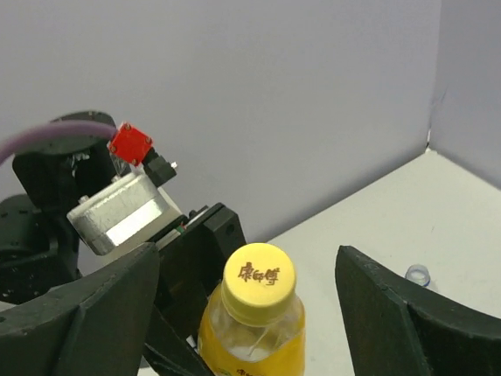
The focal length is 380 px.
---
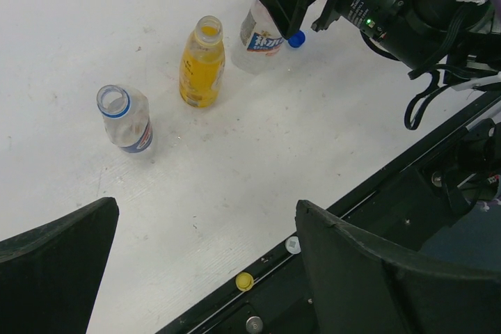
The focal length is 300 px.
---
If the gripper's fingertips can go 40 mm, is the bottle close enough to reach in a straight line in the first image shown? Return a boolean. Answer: False
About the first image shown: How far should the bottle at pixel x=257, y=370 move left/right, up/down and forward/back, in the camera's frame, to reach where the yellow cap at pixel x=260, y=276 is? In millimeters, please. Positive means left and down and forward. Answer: (-1, -55, -36)
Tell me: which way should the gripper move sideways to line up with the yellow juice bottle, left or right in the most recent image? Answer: left
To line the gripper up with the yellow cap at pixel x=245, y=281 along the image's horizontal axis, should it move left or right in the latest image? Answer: right
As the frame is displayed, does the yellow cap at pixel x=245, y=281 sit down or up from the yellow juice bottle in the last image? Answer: down
